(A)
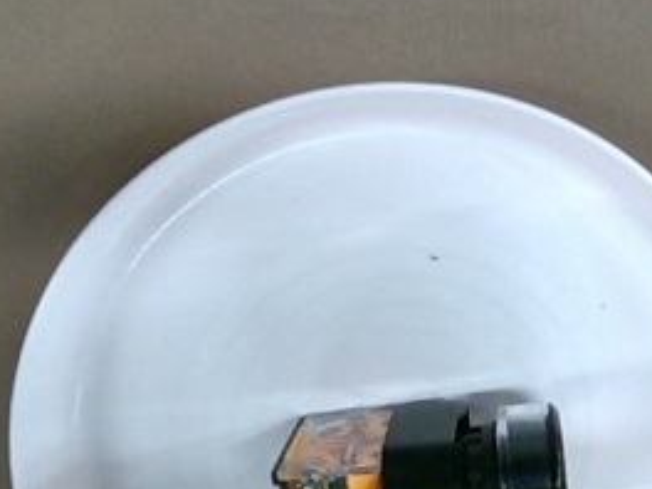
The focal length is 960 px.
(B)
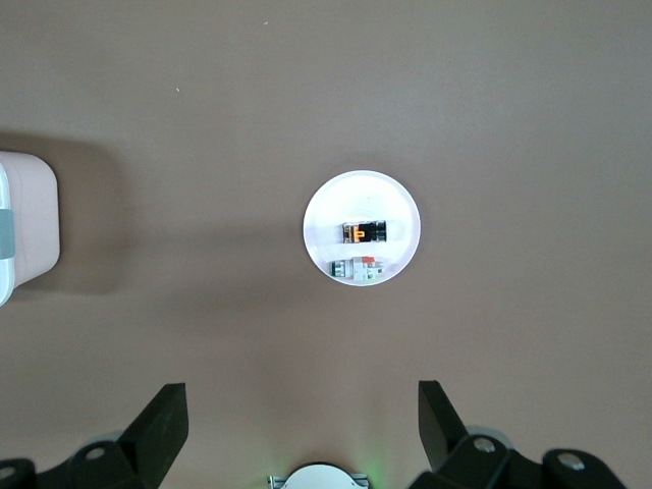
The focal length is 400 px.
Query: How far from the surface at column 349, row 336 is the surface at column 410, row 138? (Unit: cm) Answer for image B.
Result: approx 34.3 centimeters
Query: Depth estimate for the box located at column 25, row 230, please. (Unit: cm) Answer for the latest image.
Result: The camera is 55.7 centimeters from the box located at column 25, row 230.
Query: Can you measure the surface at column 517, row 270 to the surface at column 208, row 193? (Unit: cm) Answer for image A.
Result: About 7.7 centimeters apart.
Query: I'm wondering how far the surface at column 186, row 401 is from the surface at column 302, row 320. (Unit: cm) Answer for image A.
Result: They're about 3.6 centimeters apart.
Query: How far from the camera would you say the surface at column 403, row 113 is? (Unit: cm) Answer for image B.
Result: It's roughly 60.3 centimeters from the lens.
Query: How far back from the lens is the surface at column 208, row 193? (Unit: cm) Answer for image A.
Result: Roughly 23.5 centimeters from the viewpoint.
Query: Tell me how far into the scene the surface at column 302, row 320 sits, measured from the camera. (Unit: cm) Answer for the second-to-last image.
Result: That's 24.4 centimeters.
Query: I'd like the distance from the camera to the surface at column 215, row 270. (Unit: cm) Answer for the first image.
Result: Estimated at 24.0 centimeters.
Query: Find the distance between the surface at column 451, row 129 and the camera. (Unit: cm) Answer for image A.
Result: Roughly 22.7 centimeters.
